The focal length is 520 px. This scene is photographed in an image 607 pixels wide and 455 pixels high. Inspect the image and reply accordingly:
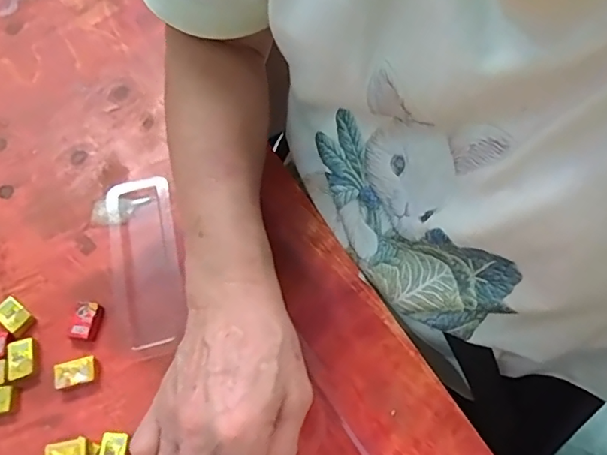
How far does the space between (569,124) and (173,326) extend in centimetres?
26.5

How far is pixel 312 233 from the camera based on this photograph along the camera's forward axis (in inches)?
15.03

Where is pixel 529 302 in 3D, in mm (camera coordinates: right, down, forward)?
(125, 41, 282)

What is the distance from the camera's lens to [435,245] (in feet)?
0.983

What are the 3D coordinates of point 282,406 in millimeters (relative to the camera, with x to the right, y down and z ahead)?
(-11, 92, 266)

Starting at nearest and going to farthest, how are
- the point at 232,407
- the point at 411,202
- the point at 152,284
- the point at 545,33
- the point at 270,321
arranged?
1. the point at 545,33
2. the point at 232,407
3. the point at 270,321
4. the point at 411,202
5. the point at 152,284

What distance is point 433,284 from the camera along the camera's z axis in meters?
0.320

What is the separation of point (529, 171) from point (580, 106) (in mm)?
38

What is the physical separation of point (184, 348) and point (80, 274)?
0.137 meters

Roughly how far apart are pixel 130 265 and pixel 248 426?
0.582 ft

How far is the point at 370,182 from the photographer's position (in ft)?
1.098

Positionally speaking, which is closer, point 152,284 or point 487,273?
point 487,273

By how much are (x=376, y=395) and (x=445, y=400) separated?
0.139ft

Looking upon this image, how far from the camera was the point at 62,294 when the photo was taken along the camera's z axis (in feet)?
1.240

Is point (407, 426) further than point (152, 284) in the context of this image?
No

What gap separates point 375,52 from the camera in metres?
0.247

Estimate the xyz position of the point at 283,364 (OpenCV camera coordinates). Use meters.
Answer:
(-0.010, 0.072, 0.274)

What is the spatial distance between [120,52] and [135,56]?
19 mm

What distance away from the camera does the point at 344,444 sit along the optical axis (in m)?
0.310

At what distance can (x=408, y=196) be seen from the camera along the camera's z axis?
31.3 cm

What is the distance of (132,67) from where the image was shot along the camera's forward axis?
18.79 inches

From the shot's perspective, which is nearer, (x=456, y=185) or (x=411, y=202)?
(x=456, y=185)

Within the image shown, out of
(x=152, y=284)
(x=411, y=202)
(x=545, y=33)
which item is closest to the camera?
(x=545, y=33)
